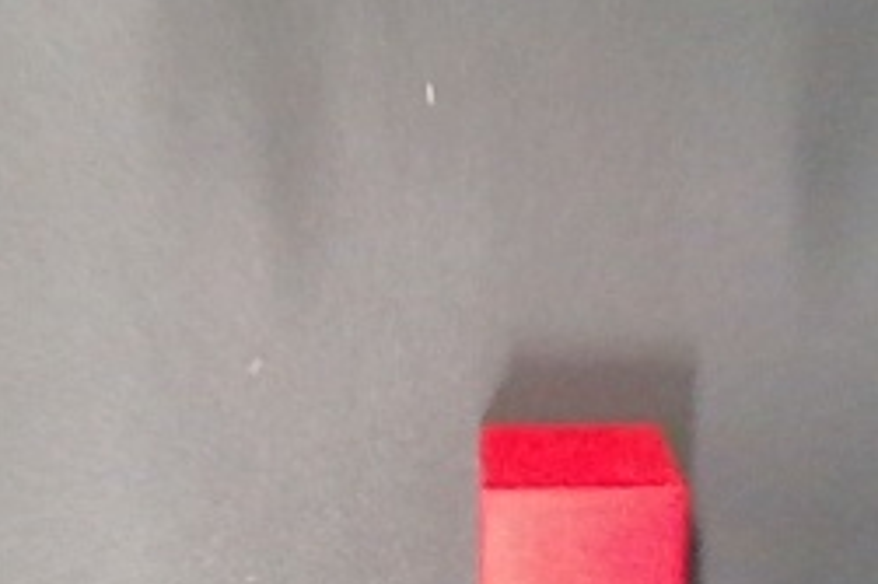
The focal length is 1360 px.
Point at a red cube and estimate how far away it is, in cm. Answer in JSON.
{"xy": [589, 494], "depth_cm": 22.6}
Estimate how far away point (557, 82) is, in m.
0.243
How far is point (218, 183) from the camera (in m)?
0.247
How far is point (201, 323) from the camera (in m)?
0.253
